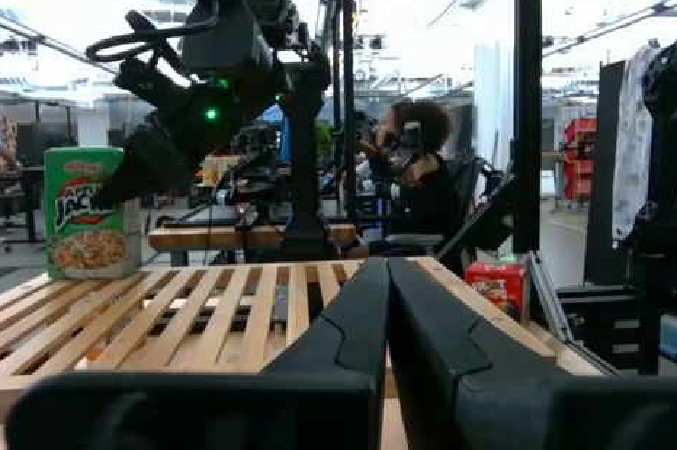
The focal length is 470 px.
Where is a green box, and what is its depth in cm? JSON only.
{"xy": [93, 232], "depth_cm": 38.2}
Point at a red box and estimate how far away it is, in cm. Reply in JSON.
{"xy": [497, 280], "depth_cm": 62.2}
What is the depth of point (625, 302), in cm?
79.7
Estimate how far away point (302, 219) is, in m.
0.741
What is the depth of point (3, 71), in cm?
493.0
